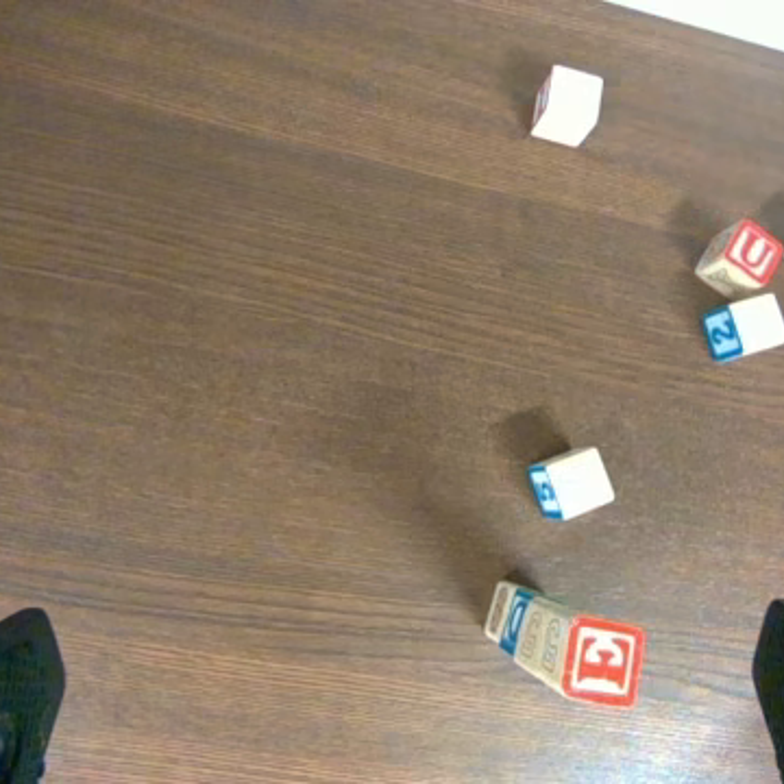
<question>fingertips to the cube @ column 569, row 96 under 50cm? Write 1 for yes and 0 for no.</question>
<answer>1</answer>
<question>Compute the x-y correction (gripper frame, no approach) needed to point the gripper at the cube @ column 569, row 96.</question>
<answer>right by 8.9cm, up by 4.7cm</answer>
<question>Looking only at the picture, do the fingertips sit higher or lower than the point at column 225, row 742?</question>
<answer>higher</answer>
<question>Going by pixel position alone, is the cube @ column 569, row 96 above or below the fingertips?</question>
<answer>above</answer>
